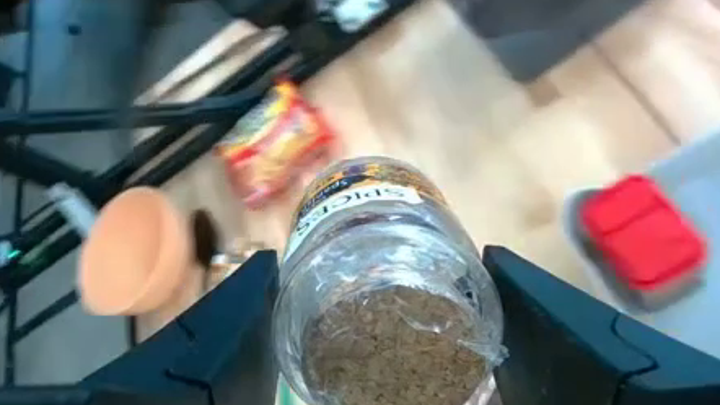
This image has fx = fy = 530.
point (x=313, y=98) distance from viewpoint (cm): 62.3
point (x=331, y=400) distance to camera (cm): 8.8
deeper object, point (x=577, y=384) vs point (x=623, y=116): point (x=623, y=116)
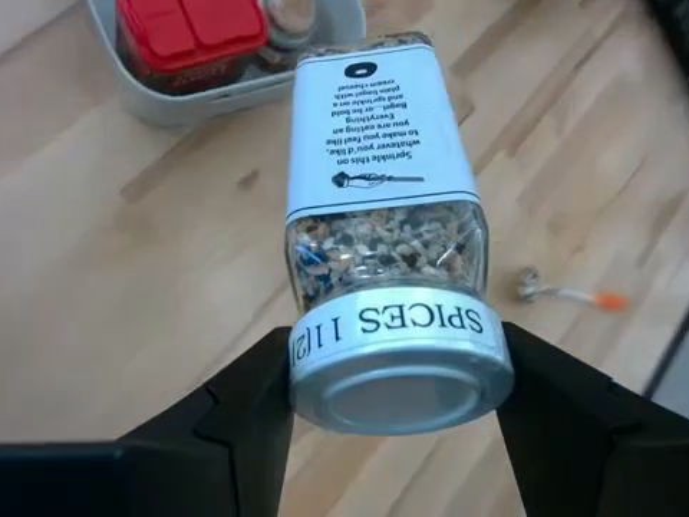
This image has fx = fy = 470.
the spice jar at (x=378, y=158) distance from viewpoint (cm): 10.3
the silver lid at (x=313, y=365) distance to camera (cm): 8.0
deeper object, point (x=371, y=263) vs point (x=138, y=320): point (x=138, y=320)
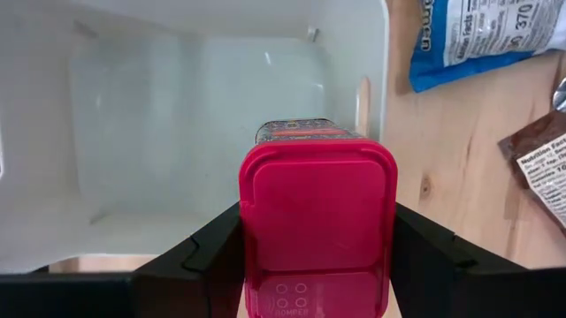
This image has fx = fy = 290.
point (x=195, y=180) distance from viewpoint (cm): 20.4
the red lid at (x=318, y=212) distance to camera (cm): 8.2
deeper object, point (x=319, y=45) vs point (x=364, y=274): point (x=319, y=45)
